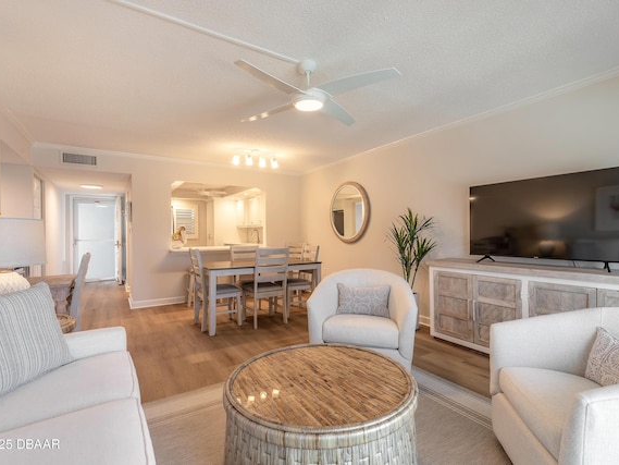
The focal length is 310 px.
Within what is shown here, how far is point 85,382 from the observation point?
4.92ft

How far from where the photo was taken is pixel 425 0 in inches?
66.3

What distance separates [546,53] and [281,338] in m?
3.51

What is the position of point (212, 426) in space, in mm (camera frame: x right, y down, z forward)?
(-595, 1196, 1963)

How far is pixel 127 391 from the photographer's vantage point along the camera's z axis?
147 centimetres

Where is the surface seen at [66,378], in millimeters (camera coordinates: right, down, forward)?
(-1152, 694, 1540)

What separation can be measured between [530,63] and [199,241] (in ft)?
26.5

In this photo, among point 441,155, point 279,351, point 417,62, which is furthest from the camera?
point 441,155

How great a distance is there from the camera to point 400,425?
124 centimetres

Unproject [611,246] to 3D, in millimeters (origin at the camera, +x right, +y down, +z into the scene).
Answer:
(2345, 110, 2344)

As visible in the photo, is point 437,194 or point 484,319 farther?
point 437,194

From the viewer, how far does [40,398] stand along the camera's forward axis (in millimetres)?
1358

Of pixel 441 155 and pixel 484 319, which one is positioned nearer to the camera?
pixel 484 319

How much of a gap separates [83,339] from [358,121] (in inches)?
124

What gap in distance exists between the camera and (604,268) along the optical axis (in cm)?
243

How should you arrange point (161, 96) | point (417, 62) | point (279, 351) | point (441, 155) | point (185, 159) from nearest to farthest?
point (279, 351), point (417, 62), point (161, 96), point (441, 155), point (185, 159)

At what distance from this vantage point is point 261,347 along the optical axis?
332 centimetres

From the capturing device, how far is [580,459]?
3.27 feet

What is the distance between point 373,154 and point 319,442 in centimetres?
430

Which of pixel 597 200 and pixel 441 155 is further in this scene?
pixel 441 155

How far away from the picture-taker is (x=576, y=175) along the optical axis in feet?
8.28

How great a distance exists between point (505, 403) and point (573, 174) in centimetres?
205

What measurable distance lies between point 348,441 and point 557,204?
269 cm
